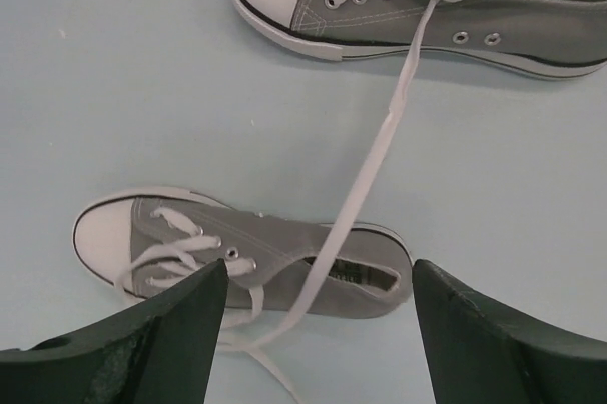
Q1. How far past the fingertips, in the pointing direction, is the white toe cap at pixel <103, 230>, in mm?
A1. Approximately 90 mm.

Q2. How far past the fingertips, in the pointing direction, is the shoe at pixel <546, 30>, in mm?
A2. Approximately 130 mm.

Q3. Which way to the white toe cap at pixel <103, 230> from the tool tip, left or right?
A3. Left.

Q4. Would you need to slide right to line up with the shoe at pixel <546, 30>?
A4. Yep.

